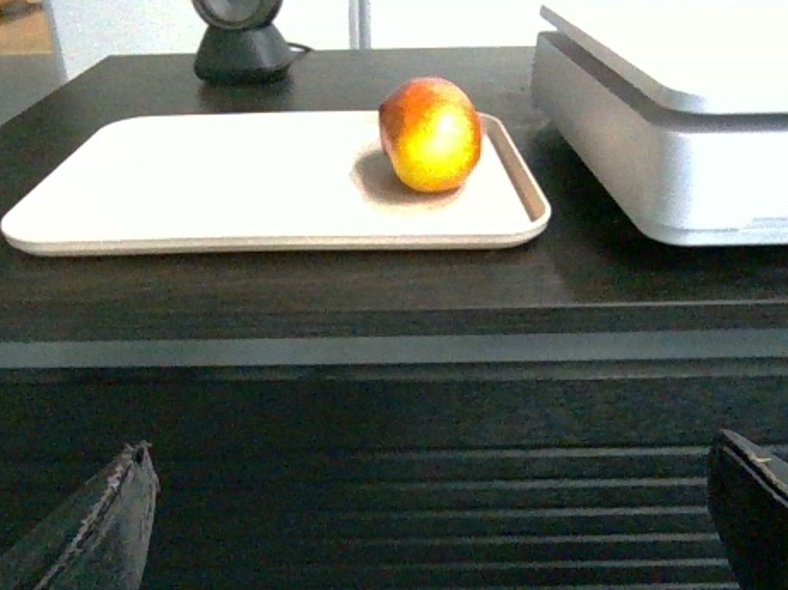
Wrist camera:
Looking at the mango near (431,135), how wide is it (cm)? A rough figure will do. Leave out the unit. 6
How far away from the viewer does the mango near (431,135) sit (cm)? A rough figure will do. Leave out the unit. 41
